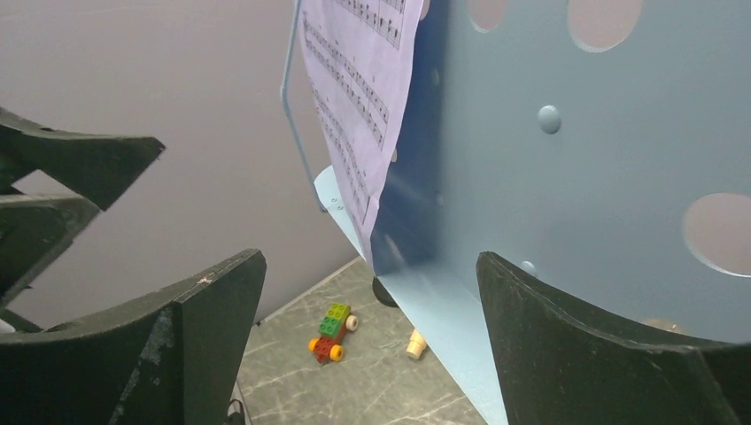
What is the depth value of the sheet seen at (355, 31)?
approx. 209 mm
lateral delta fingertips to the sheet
9 mm to the left
